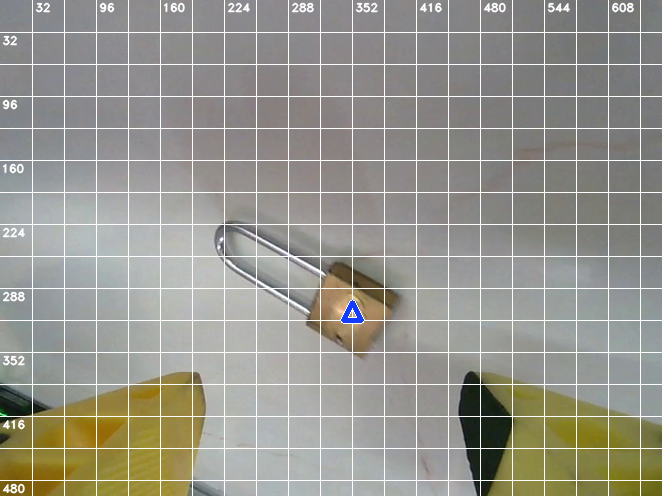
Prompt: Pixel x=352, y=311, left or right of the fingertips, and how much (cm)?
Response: Right by 0.6 centimetres

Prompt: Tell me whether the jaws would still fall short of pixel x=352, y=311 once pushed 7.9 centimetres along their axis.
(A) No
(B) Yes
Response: (A) No

